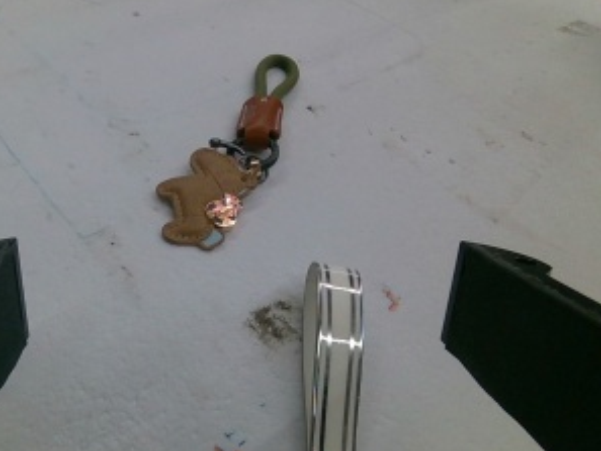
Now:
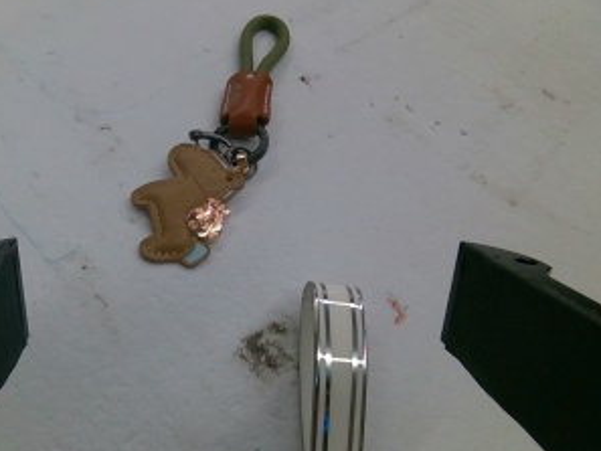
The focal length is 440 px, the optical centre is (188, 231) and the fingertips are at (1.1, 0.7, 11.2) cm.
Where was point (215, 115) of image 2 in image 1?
[233, 129]
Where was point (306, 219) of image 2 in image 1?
[311, 219]
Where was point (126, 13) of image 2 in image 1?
[156, 44]
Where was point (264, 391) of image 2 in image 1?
[270, 356]
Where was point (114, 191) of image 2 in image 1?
[141, 184]
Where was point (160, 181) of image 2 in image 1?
[183, 177]
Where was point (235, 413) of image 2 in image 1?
[244, 372]
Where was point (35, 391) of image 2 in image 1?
[65, 339]
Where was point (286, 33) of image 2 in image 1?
[296, 70]
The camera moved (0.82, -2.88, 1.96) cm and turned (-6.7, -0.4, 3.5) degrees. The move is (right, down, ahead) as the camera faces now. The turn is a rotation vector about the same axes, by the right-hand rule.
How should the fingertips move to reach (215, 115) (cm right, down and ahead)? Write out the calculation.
Same point in image 1: (233, 129)
Lens distortion: small
Corrected for the turn = (233, 129) rotated by (6.7, 0.4, -3.5) degrees = (230, 70)
Parallax in y = 70 - 115 = -45 px
Pixels from centre = 70 - 231 = -161 px
Depth = (focal length · move down - pixels from centre · move ahead) / parallax = (440 · (-2.88) - (-161) · 1.96) / (-45) = (-1267.2 - (-315.56)) / (-45) = -951.64 / (-45) = 21.1 cm
Right of the camera = (x - centre x) · depth / focal length = (215 - 188) · 21.1 / 440 = 1.3 cm
Down from the camera = (y - centre y) · depth / focal length = (115 - 231) · 21.1 / 440 = -5.6 cm
From the fingertips = (right, down, depth) - fingertips = (1.3, -5.6, 21.1) - (1.1, 0.7, 11.2) = (0.2, -6.3, 9.9) cm
Between the fingers? no
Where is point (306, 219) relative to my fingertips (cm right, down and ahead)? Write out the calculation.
Same point in image 1: (311, 219)
Lens distortion: small
Corrected for the turn = (311, 219) rotated by (6.7, 0.4, -3.5) degrees = (313, 159)
Parallax in y = 159 - 219 = -60 px
Pixels from centre = 159 - 231 = -72 px
Depth = (focal length · move down - pixels from centre · move ahead) / parallax = (440 · (-2.88) - (-72) · 1.96) / (-60) = (-1267.2 - (-141.12)) / (-60) = -1126.08 / (-60) = 18.8 cm
Right of the camera = (x - centre x) · depth / focal length = (306 - 188) · 18.8 / 440 = 5.0 cm
Down from the camera = (y - centre y) · depth / focal length = (219 - 231) · 18.8 / 440 = -0.5 cm
From the fingertips = (right, down, depth) - fingertips = (5.0, -0.5, 18.8) - (1.1, 0.7, 11.2) = (3.9, -1.2, 7.6) cm
Between the fingers? no
